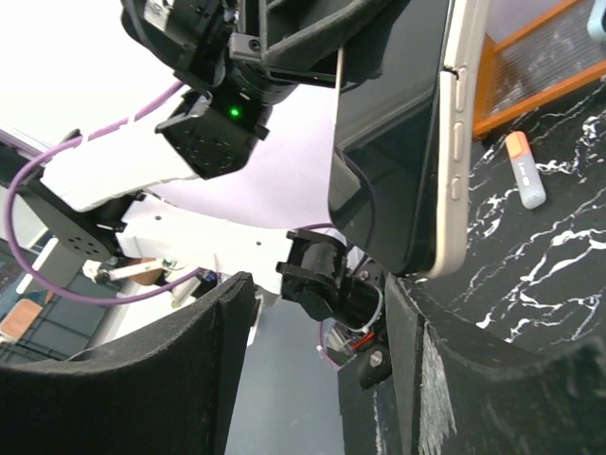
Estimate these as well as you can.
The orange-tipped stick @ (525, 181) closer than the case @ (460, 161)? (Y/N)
N.
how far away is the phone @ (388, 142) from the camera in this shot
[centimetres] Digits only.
13.5
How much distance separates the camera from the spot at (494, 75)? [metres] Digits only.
0.571
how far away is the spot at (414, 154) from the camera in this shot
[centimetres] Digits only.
12.4
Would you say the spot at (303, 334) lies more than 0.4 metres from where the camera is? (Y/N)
Y.
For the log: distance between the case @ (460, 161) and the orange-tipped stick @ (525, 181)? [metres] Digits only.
0.352
